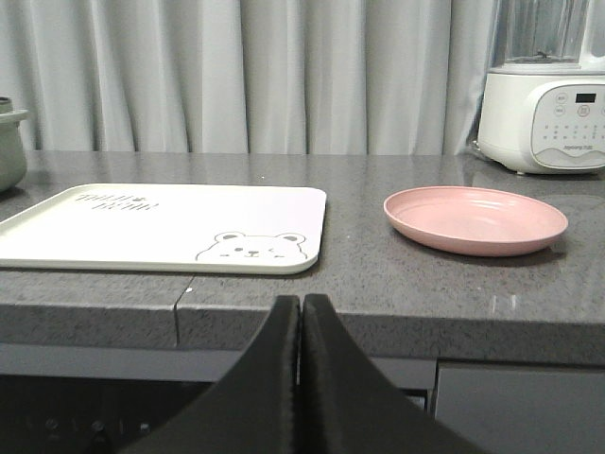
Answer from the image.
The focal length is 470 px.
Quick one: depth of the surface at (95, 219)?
Roughly 59.1 centimeters
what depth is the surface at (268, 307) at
Roughly 39.2 centimeters
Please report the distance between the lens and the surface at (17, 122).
Roughly 69.2 centimeters
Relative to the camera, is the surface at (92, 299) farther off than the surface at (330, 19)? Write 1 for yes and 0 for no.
0
